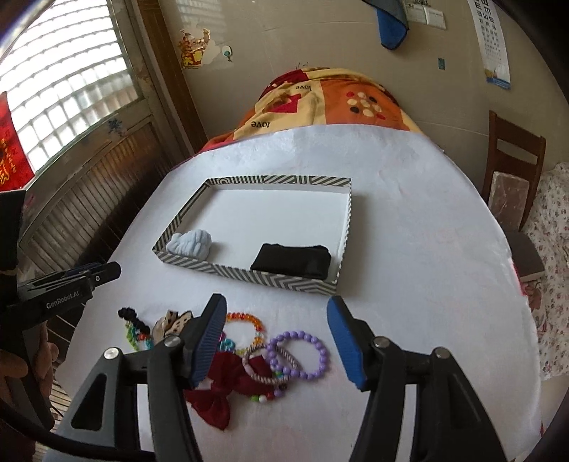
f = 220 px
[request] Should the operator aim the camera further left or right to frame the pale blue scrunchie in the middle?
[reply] Left.
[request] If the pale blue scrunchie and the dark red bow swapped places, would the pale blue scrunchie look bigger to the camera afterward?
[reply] Yes.
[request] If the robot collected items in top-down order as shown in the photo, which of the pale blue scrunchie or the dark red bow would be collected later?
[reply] The dark red bow.
